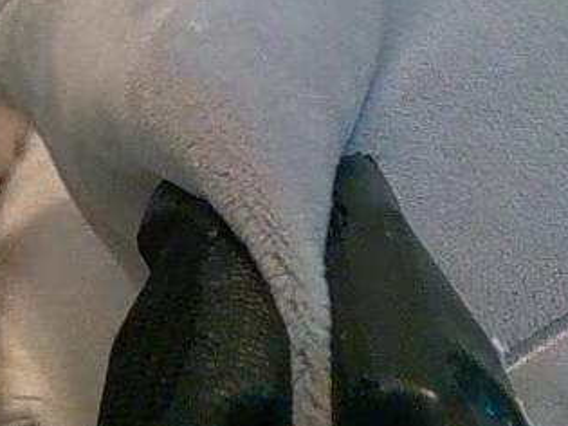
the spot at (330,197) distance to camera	7.4cm
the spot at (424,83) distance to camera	11.2cm
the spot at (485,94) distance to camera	11.4cm
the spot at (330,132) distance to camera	7.9cm
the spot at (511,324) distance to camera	9.6cm
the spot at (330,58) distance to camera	8.9cm
